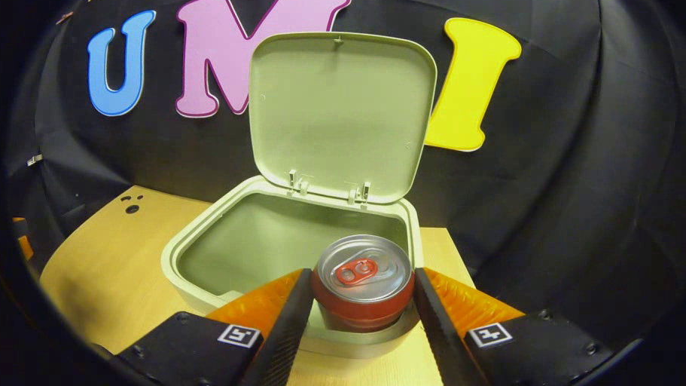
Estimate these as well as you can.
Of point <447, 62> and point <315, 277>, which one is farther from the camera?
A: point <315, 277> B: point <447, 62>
B
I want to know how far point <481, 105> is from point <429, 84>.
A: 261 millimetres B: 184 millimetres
A
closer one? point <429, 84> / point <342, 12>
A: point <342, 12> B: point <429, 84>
B
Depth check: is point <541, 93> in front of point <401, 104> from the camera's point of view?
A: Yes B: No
B
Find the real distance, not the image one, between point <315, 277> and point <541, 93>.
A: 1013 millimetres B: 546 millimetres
B
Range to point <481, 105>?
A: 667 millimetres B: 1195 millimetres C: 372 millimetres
C
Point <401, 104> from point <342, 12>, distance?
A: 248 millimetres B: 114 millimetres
A
